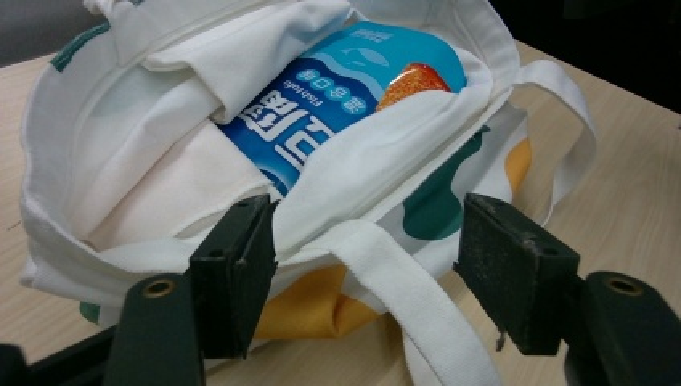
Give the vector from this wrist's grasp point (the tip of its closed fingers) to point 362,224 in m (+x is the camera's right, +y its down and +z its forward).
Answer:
(0.000, 0.006, 0.037)

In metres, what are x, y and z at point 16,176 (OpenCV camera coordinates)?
(-0.245, -0.013, 0.262)

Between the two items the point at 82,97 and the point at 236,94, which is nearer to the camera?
the point at 82,97

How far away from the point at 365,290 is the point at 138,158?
0.450ft

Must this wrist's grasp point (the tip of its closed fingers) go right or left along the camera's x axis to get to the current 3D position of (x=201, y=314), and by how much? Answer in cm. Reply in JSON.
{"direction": "left", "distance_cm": 3.8}

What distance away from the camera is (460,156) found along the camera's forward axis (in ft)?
0.799

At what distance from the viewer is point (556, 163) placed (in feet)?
1.155

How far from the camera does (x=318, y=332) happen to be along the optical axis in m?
0.154

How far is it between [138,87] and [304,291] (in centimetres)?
15.8

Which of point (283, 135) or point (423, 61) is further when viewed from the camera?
point (423, 61)

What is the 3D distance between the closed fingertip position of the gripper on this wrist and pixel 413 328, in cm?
4.8

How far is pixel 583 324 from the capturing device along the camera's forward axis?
65 mm

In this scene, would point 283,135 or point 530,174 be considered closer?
point 283,135

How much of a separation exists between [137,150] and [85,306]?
9.2 cm

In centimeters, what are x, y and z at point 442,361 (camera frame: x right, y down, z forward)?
(3.7, 6.0, 12.5)

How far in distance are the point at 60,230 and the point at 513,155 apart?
26.2 cm

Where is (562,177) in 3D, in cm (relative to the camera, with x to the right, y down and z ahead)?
(18.1, -1.3, 28.3)

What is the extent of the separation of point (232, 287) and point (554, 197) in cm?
29.1

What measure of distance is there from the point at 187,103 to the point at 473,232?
0.578 feet

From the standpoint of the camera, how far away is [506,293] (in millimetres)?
80

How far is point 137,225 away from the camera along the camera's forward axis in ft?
0.566

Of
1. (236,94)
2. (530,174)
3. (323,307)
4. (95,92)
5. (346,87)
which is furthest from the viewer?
(530,174)

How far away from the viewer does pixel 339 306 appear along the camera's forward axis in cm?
16.3

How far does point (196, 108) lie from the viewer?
206 millimetres

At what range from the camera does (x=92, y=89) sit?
178 mm

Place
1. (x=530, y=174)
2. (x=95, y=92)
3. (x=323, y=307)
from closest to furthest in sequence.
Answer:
(x=323, y=307), (x=95, y=92), (x=530, y=174)

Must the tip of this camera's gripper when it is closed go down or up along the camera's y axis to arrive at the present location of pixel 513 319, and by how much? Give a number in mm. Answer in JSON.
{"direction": "down", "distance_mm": 21}
